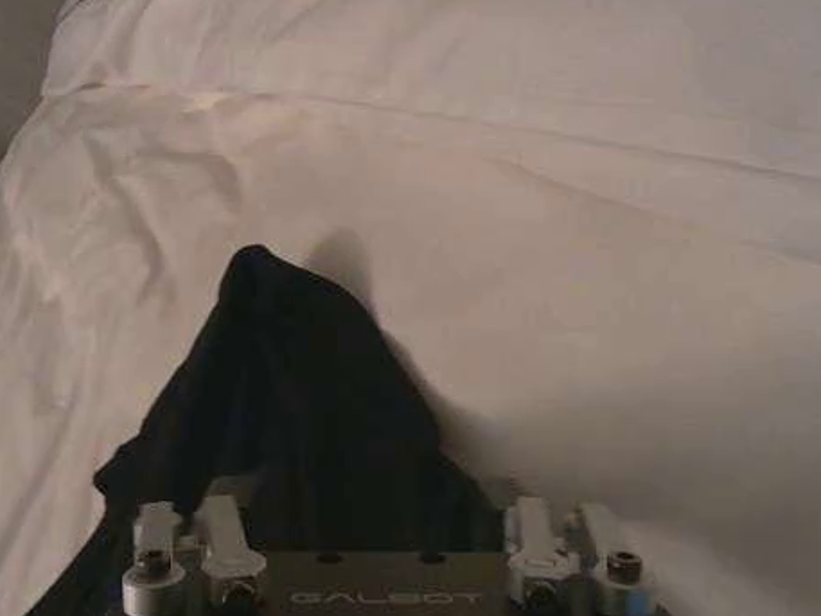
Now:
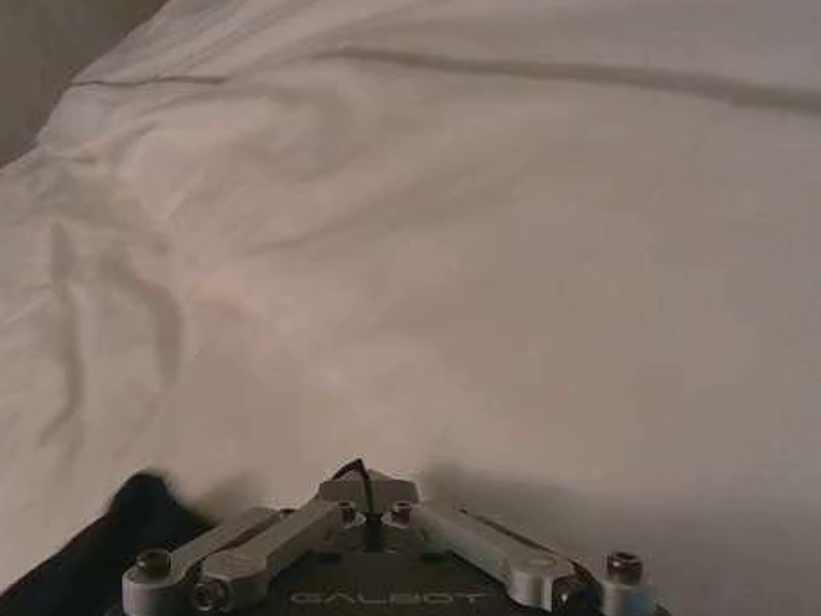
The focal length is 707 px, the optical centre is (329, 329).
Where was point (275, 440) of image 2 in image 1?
[355, 198]
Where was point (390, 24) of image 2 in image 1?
out of view
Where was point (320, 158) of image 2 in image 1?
out of view
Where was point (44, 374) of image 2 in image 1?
[122, 255]
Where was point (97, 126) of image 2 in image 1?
[95, 38]
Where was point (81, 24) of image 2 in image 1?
out of view
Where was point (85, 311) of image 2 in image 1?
[141, 193]
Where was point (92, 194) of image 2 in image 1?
[112, 106]
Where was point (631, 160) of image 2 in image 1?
out of view
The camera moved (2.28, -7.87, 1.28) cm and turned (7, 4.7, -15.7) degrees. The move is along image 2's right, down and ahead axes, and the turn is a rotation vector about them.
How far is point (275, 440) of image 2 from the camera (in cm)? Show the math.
In image 1: (355, 198)
Lens distortion: small
With the camera's turn undone = (355, 198) rotated by (-7, -4.7, 15.7) degrees = (320, 289)
Parallax in y = 289 - 440 = -151 px
Pixels from centre = 289 - 329 = -40 px
Depth = (focal length * move down - pixels from centre * move ahead) / parallax = (707 * (-7.87) - (-40) * 1.28) / (-151) = (-5564.09 - (-51.2)) / (-151) = -5512.89 / (-151) = 36.5 cm
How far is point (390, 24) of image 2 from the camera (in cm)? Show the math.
In image 1: out of view, so can't triangulate
Depth by eye: about 46.4 cm
